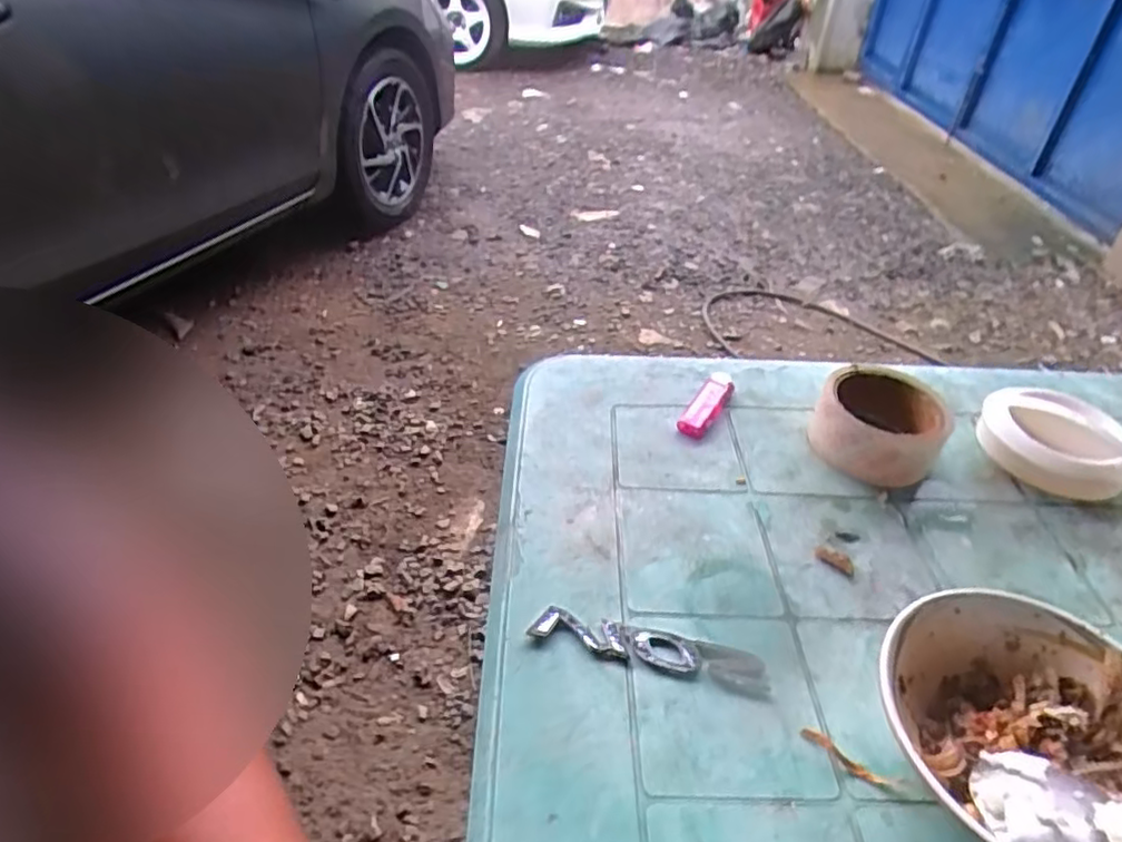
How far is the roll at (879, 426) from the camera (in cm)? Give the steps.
Opposite edges: (819, 397), (940, 453)
True size ≈ 10.6 cm
Apparent size = √((940 - 819)² + (453 - 397)²) = 133 px
Focal length ≈ 690 px
Distance = focal length × true size / apparent size = 690 × 10.6 / 133 = 55.0 cm
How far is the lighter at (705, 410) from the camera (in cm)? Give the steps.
Opposite edges: (728, 374), (685, 436)
True size ≈ 6.3 cm
Apparent size = √((728 - 685)² + (436 - 374)²) = 75 px
Distance = focal length × true size / apparent size = 690 × 6.3 / 75 = 58.0 cm
